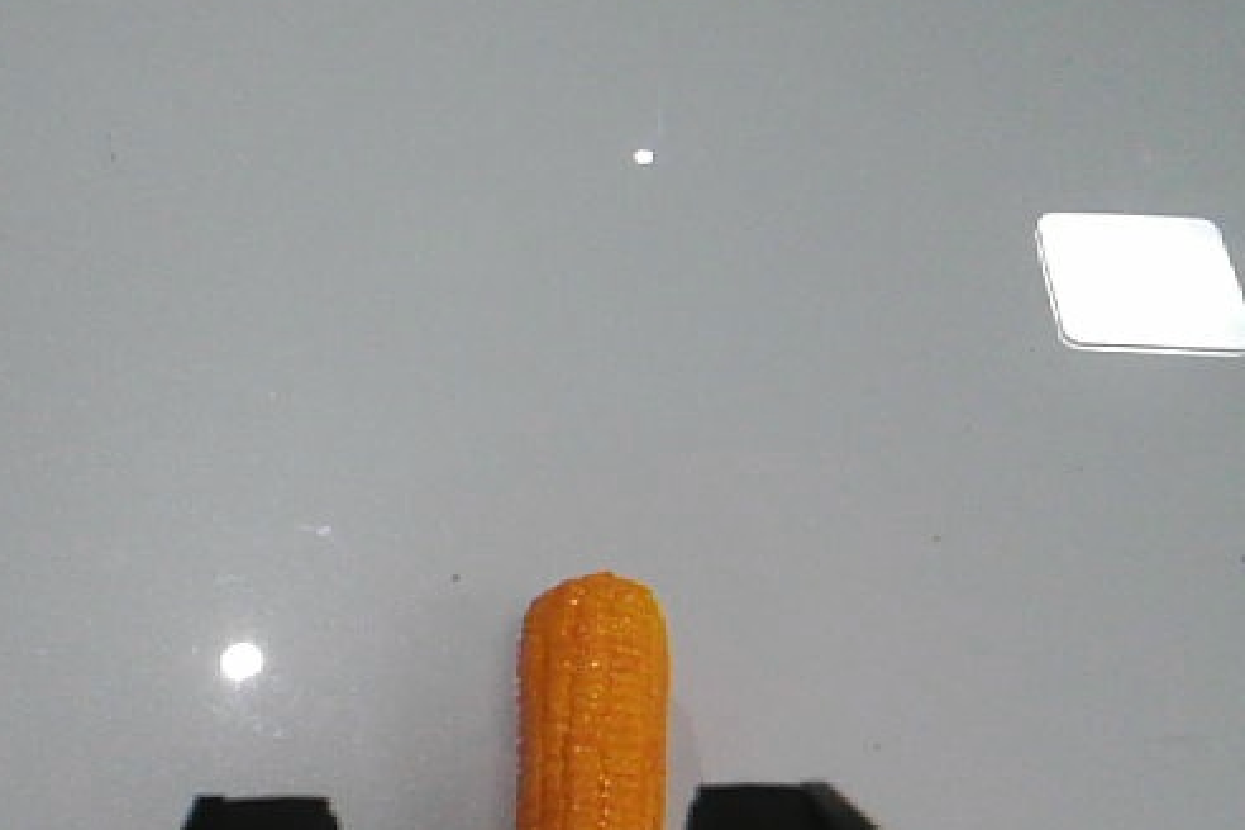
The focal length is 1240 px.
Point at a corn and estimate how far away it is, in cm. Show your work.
Pixel: (590, 816)
Edge pixels: (517, 822), (666, 824)
Apparent size = √((666 − 517)² + (824 − 822)²) = 149 px
Physical size ≈ 3.9 cm
Distance = focal length × physical size ÷ apparent size = 1240 × 3.9 ÷ 149 = 32.5 cm
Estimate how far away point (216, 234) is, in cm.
51.3
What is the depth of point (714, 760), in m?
0.372
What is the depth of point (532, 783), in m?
0.332
